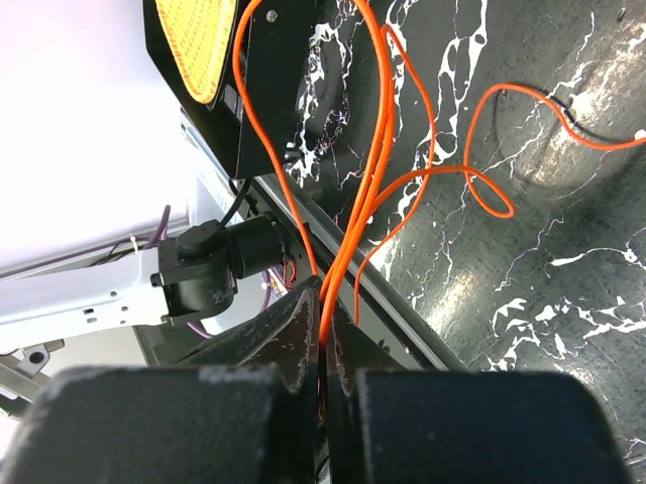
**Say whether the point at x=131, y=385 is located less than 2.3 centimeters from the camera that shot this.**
Nope

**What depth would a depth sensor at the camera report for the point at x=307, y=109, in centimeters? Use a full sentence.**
The distance between the lens and the point at x=307, y=109 is 36.6 centimeters.

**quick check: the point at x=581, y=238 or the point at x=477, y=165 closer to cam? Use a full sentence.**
Between the point at x=581, y=238 and the point at x=477, y=165, the one that comes first in depth is the point at x=581, y=238.

